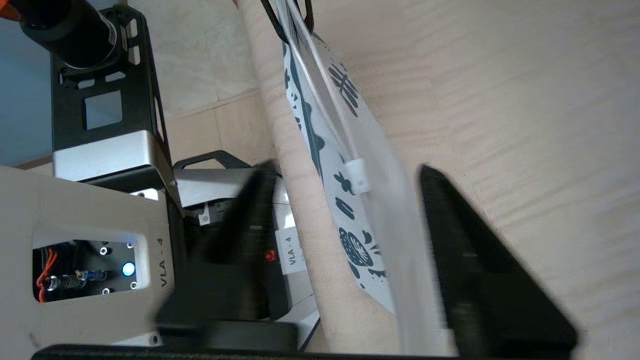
What is the depth value of the spot at pixel (316,272)? Give it in mm. Just the number.
Answer: 237
The spot at pixel (484,188) — depth? Give it in mm. Just the number.
Answer: 223
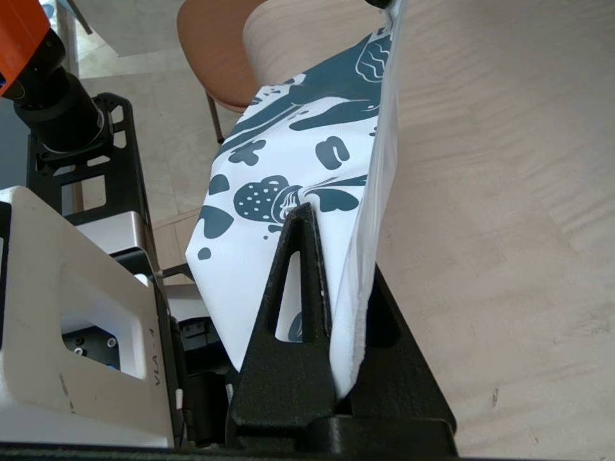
What is the depth value of the spot at pixel (140,38)? Give it in mm. Just the number.
Answer: 1672
The spot at pixel (183,132) — depth? Give it in mm. Just the number.
Answer: 1404
